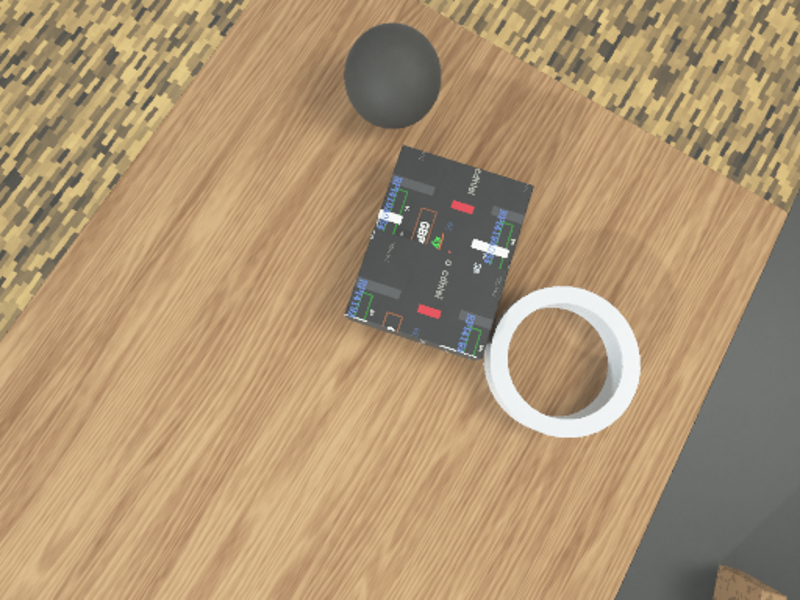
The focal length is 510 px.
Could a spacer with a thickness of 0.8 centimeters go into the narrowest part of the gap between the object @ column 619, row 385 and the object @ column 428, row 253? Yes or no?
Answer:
no
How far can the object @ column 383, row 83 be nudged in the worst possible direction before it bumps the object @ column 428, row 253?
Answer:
1.6 centimeters
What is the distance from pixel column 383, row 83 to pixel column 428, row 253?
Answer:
11.1 centimeters
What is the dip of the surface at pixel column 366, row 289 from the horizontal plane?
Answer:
0 degrees
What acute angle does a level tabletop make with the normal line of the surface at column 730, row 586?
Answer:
0 degrees
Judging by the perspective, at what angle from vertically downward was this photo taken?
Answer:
8 degrees
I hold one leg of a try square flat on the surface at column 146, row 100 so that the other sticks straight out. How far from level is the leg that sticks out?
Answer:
90 degrees
